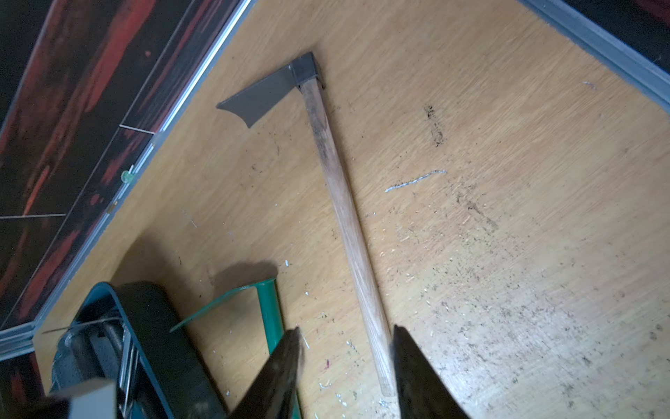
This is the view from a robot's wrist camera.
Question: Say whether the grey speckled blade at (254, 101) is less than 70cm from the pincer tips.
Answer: Yes

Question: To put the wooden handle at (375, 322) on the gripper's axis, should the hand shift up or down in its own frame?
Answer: down

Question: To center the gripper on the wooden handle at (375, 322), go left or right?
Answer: right

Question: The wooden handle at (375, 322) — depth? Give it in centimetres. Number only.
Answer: 24.4

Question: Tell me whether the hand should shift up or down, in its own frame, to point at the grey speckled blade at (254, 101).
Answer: up

